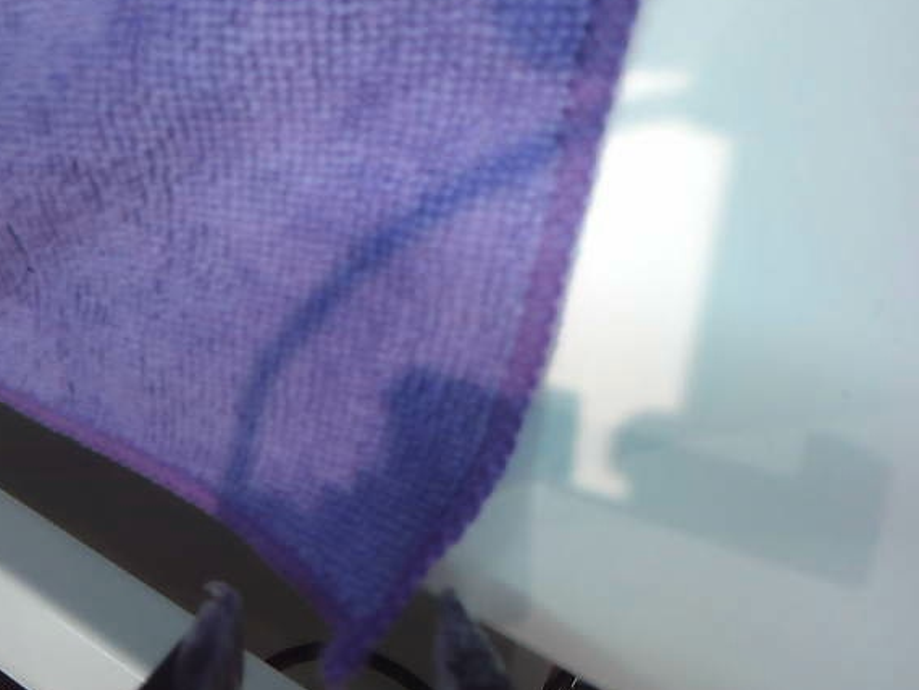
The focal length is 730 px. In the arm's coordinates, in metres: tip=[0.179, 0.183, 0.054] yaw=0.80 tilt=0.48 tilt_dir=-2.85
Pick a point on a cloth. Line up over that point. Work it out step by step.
Cloth: pixel (238, 189)
Where the gripper would land: (407, 516)
Gap right in the picture ~ -0.029 m
Gap up in the picture ~ 0.047 m
Picture right, in the arm's axes = (cos(yaw), sin(yaw)) = (cos(0.80), sin(0.80)) = (0.697, 0.717)
Picture up, in the arm's axes = (-sin(yaw), cos(yaw)) = (-0.717, 0.697)
Move = gap right * picture right + gap up * picture up = -0.029 * (0.697, 0.717) + 0.047 * (-0.717, 0.697) = (-0.054, 0.012) m
Target = tip + move = (0.179, 0.183) + (-0.054, 0.012) = (0.125, 0.195) m
Distance to move = sqrt((-0.054)**2 + 0.012**2) = 0.055 m
Already lined up (within 0.02 m)? 0.055 >= 0.02, so no
